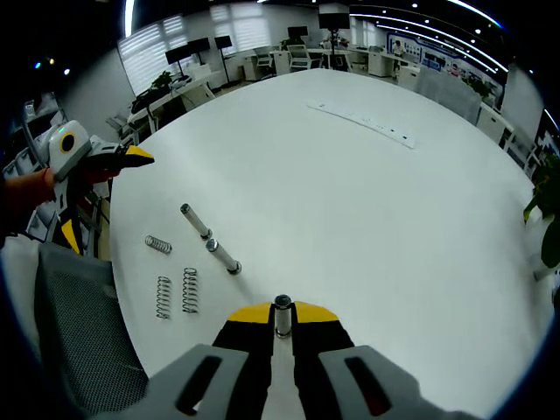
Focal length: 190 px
the spot at (199, 211) depth value: 0.26 m
the spot at (256, 224) depth value: 0.23 m
depth to the spot at (340, 311): 0.16 m
closer: the spot at (150, 87) or the spot at (349, 127): The spot at (349, 127)
the spot at (332, 215) distance from viewpoint: 0.22 m
